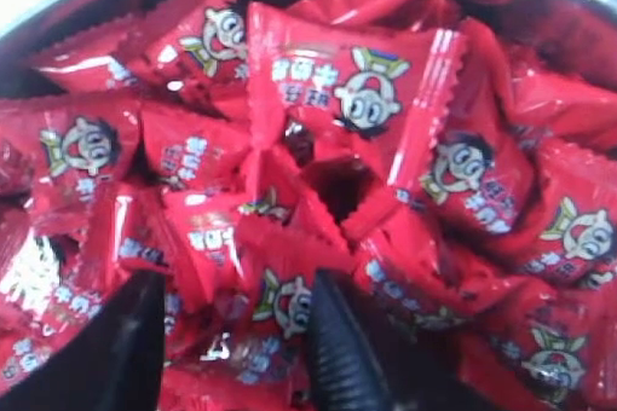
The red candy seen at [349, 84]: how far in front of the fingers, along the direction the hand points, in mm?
The red candy seen at [349, 84] is 6 millimetres ahead.
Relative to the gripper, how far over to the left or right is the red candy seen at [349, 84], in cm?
2.0 centimetres right or so.
